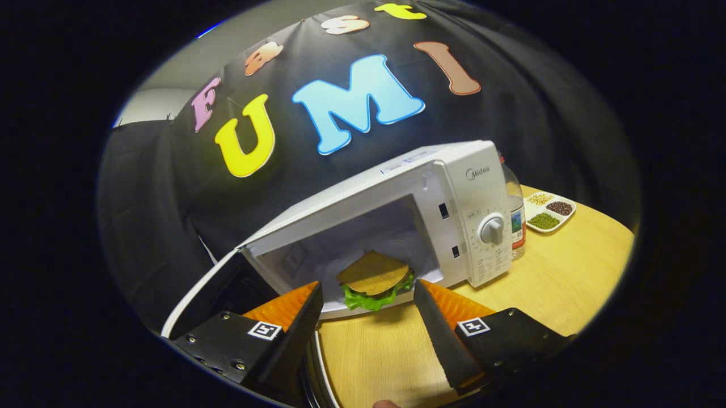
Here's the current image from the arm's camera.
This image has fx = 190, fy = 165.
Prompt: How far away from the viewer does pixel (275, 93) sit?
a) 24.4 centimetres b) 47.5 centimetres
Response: b) 47.5 centimetres

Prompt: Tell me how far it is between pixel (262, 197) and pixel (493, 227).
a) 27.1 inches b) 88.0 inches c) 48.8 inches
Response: a) 27.1 inches

